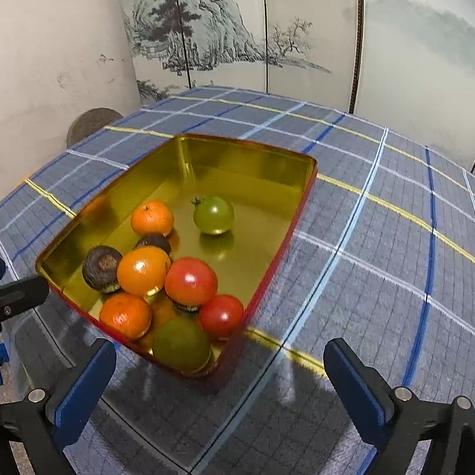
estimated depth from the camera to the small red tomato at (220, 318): 16.0 centimeters
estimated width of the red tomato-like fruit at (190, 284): 3.3 centimeters
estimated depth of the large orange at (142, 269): 16.6 centimeters
